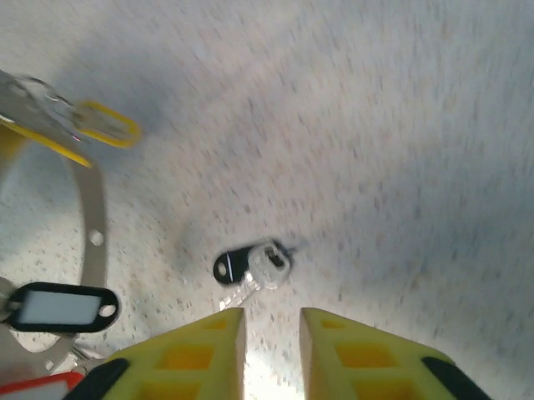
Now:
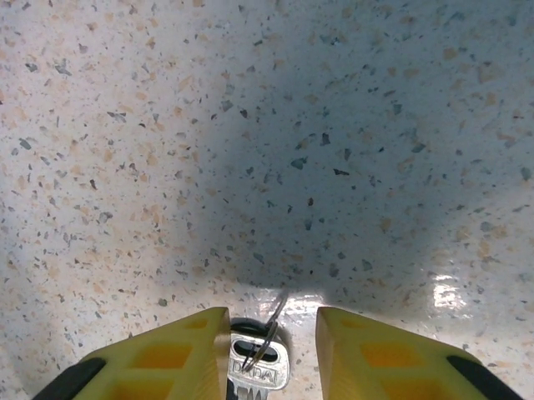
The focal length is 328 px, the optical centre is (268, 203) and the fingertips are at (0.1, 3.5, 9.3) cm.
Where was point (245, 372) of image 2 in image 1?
[261, 264]
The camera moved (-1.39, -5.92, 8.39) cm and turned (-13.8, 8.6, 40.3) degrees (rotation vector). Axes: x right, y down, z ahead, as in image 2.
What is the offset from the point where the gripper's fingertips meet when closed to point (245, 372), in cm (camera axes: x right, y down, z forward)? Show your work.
In image 1: (261, 264)
Lens distortion: small
With the camera's turn undone = (261, 264) rotated by (13.8, -8.6, -40.3) degrees = (230, 197)
Disparity in y = 197 − 372 = -175 px
Pixels from centre = 197 − 203 = -6 px
Depth = (focal length × move down − pixels from centre × move ahead) / disparity = (328 × (-5.92) − (-6) × 8.39) / (-175) = (-1941.76 − (-50.34)) / (-175) = -1891.42 / (-175) = 10.8 cm
Right of the camera = (x − centre x) × depth / focal length = (245 − 268) × 10.8 / 328 = -0.8 cm
Down from the camera = (y − centre y) × depth / focal length = (372 − 203) × 10.8 / 328 = 5.6 cm
From the fingertips = (right, down, depth) − fingertips = (-0.8, 5.6, 10.8) − (0.1, 3.5, 9.3) = (-0.9, 2.1, 1.5) cm
If I closed now, would that point be between the fingertips? no
